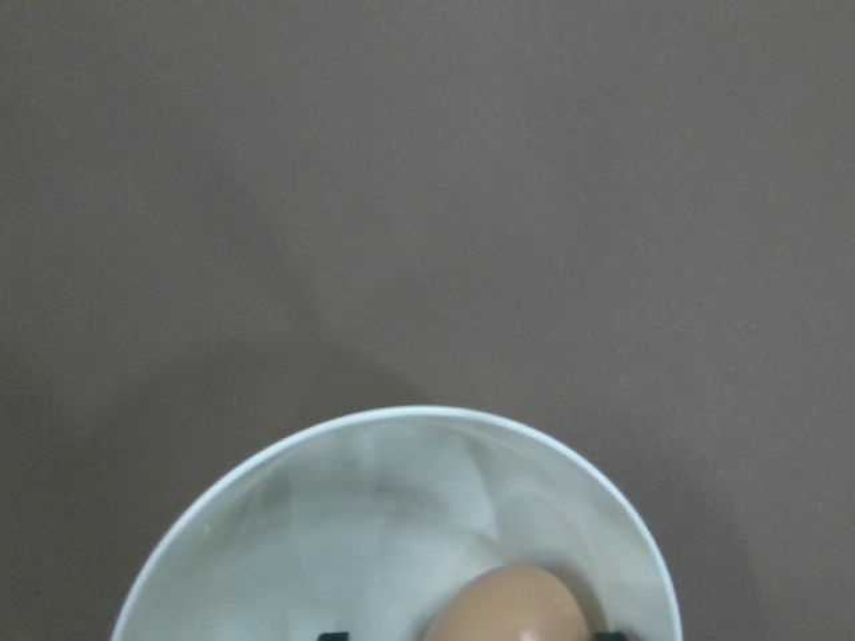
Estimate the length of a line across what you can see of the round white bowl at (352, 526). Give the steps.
Real span ~ 11.3 cm
Edge pixels: (175, 523), (643, 523)
Span in pixels = 643 - 175 = 468 px
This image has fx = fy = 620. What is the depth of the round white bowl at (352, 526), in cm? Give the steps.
Distance from the camera = focal length * real span / span in pixels = 620 * 11.3 / 468 = 15.0 cm
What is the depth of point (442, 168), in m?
0.168
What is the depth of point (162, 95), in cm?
15.6
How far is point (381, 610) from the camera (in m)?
0.165
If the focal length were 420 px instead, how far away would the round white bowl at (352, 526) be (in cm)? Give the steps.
Distance from the camera = focal length * real span / span in pixels = 420 * 11.3 / 468 = 10.1 cm
